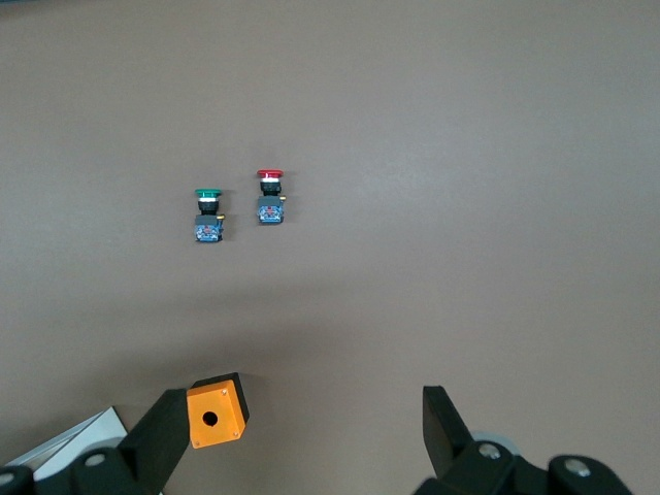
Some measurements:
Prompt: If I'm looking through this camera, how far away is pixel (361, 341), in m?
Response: About 0.630 m from the camera.

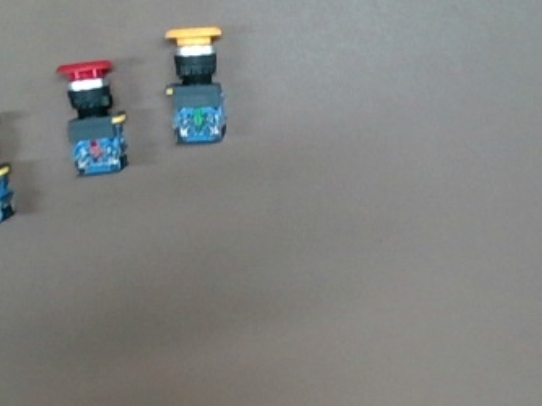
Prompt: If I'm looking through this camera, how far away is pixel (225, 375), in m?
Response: About 0.516 m from the camera.

